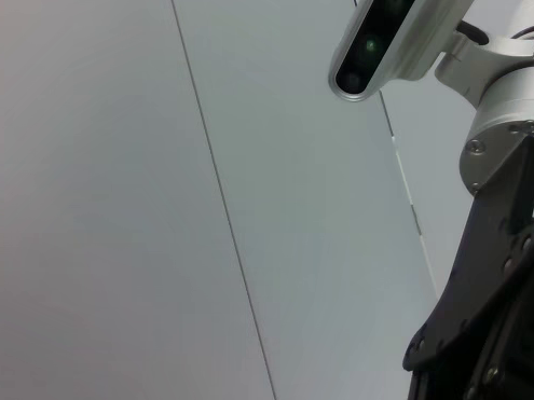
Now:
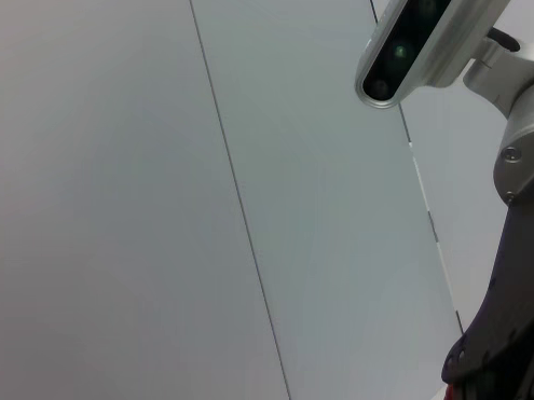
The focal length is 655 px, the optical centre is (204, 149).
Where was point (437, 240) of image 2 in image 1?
[420, 234]
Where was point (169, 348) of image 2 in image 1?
[153, 344]
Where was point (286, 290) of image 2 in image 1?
[269, 284]
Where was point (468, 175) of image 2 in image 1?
[450, 168]
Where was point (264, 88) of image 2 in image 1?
[246, 84]
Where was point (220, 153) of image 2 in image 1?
[202, 149]
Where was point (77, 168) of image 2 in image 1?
[58, 166]
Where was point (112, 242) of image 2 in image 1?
[94, 239]
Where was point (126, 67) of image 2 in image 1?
[107, 64]
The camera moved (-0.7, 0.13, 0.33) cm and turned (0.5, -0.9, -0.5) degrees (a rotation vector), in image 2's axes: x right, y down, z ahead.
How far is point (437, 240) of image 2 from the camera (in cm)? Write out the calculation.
In image 1: (420, 234)
Lens distortion: small
Corrected for the turn = (420, 234) rotated by (-0.5, 0.9, 0.5) degrees = (431, 242)
Disparity in x = 431 − 437 = -6 px, too small to triangulate
Estimated depth ≈ 92.7 cm
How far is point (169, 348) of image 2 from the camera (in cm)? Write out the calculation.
In image 1: (153, 344)
Lens distortion: small
Corrected for the turn = (153, 344) rotated by (-0.5, 0.9, 0.5) degrees = (161, 350)
Disparity in x = 161 − 169 = -8 px, too small to triangulate
Estimated depth ≈ 55.2 cm
